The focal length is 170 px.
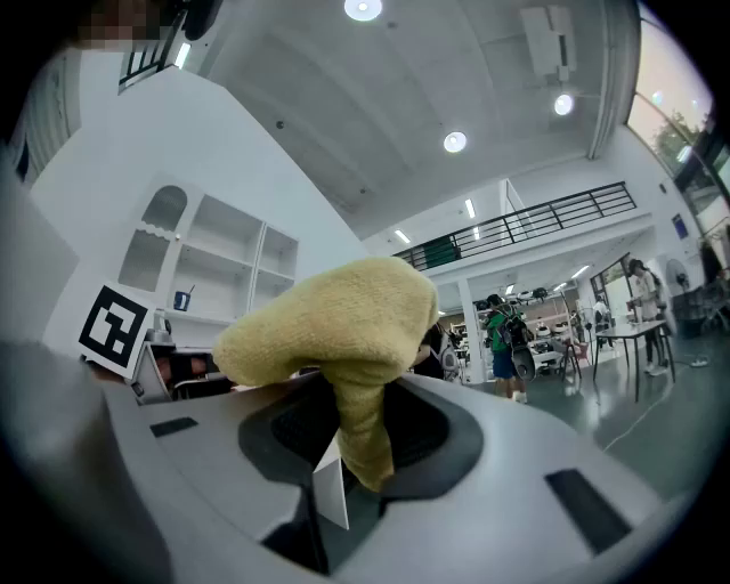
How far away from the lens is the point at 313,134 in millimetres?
2869

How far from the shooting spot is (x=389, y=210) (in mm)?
4857

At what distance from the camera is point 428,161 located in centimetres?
369.2

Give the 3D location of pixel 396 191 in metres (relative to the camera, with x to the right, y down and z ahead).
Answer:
(0.865, -2.887, 4.551)

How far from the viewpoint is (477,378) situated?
3058 millimetres

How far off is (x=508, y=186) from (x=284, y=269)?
5550mm

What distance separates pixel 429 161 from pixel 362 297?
519.5cm

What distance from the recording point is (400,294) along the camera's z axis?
6.8 centimetres

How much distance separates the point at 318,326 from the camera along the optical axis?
6.0cm

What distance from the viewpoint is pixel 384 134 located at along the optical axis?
3.06 m

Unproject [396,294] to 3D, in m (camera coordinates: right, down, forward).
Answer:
(0.012, 0.002, 0.068)

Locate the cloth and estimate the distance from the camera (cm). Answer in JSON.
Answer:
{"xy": [341, 341], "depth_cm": 6.0}

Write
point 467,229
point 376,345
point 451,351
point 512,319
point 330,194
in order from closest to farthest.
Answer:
point 376,345 < point 451,351 < point 512,319 < point 467,229 < point 330,194

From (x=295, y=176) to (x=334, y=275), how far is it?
2108 mm

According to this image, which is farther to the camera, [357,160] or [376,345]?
[357,160]

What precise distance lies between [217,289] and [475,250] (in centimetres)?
459.4

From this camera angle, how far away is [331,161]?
3.62 m

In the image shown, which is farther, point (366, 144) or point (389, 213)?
point (389, 213)
